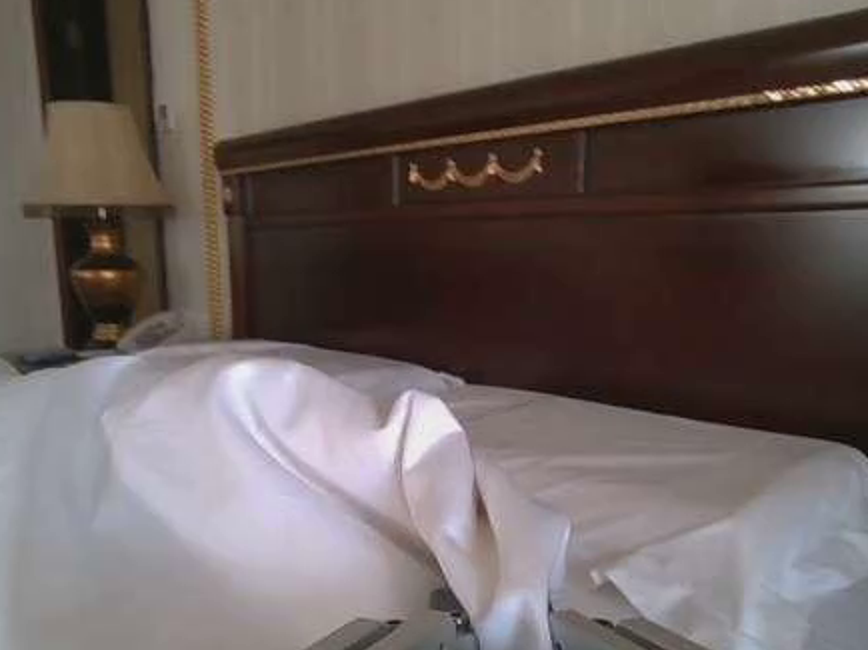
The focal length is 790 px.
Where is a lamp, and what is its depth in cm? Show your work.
Location: (99, 175)
Edge pixels: (50, 102), (137, 295)
Apparent size = √((137 − 50)² + (295 − 102)²) = 212 px
True size ≈ 59.6 cm
Distance = focal length × true size / apparent size = 790 × 59.6 / 212 = 222.1 cm
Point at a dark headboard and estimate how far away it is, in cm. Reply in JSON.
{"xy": [813, 227], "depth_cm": 102.0}
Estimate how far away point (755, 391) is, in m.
1.118
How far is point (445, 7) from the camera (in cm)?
150.3
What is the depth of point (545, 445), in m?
0.947
